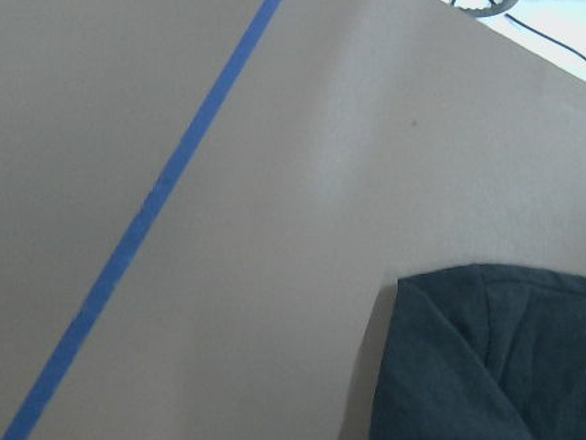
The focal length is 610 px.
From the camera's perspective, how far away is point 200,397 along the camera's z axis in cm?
30.7

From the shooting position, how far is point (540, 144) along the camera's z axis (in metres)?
0.433

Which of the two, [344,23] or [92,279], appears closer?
[92,279]

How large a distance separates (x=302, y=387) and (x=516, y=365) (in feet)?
0.436

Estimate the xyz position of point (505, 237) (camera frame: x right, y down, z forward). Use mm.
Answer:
(138, 11, 391)

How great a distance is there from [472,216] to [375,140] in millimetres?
80

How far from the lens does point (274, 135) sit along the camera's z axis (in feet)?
1.252

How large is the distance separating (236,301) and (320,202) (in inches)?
3.19

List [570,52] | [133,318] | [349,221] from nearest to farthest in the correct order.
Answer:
[133,318] < [349,221] < [570,52]

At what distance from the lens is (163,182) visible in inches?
13.83

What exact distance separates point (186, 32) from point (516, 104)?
9.31 inches

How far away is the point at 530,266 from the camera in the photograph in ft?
1.257

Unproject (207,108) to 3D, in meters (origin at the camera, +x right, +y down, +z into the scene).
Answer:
(-0.051, -0.066, 0.378)

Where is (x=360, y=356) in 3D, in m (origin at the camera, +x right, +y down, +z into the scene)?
(0.037, 0.076, 0.335)

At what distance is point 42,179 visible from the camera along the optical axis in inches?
13.22

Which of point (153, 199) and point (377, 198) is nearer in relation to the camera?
point (153, 199)

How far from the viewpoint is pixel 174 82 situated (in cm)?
38.0

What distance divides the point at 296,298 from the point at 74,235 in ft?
0.398

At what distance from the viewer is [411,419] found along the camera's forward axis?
1.047ft

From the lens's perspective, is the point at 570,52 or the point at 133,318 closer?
the point at 133,318

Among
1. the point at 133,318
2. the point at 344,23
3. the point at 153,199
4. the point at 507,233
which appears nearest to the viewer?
the point at 133,318

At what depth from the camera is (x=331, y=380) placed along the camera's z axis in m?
0.326

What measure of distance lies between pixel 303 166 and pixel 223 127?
5.3cm
